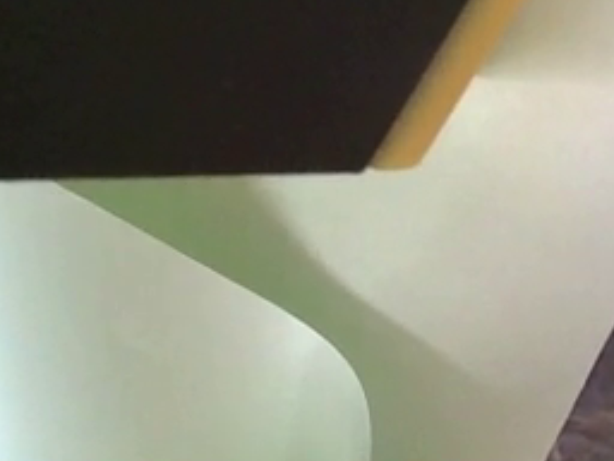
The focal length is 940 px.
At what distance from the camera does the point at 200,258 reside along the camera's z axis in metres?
0.103

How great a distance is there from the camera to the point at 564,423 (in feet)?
0.314

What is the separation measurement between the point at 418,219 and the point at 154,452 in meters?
0.039

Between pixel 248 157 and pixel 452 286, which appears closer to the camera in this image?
pixel 248 157

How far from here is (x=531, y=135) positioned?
0.310ft

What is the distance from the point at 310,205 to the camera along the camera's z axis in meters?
0.098

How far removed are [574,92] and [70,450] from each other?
6.7 centimetres

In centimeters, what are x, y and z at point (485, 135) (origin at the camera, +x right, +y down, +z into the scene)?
(1.8, -1.0, 9.5)

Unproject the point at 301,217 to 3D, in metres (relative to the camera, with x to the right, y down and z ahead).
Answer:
(0.000, -0.001, 0.099)

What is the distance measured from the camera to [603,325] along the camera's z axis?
0.095 m

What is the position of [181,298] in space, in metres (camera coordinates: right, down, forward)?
(-0.013, 0.007, 0.103)

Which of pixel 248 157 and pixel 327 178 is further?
pixel 327 178

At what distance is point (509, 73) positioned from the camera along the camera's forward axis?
0.311ft

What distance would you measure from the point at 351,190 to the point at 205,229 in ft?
0.055

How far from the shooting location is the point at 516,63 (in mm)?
95

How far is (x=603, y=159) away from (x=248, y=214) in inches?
1.47

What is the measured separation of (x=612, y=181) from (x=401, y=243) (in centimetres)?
2.2

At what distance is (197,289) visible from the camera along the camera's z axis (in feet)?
0.337

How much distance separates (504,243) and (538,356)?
0.012 meters

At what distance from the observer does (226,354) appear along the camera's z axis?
10.2cm
